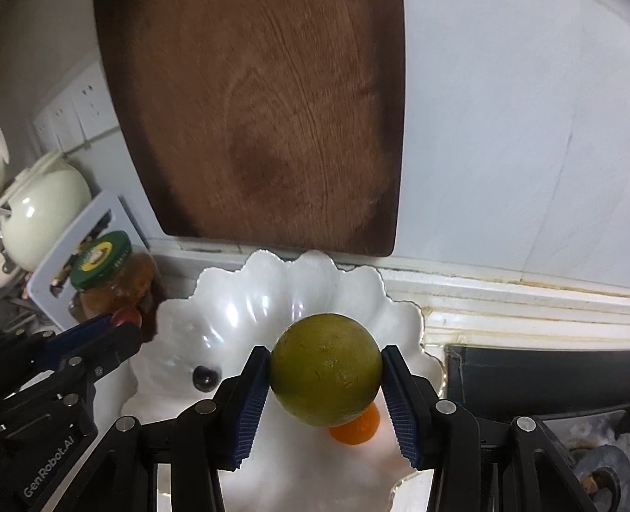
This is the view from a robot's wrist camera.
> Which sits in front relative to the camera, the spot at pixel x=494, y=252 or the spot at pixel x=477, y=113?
the spot at pixel x=477, y=113
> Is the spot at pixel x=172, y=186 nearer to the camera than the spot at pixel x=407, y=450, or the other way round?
the spot at pixel x=407, y=450
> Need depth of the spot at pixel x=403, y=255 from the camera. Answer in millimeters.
290 mm
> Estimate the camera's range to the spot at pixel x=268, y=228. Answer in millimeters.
266 mm
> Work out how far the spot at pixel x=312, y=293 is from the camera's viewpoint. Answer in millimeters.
308 mm
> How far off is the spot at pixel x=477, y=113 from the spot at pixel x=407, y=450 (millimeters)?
218 mm
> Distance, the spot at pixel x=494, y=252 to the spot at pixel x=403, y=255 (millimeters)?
99 mm
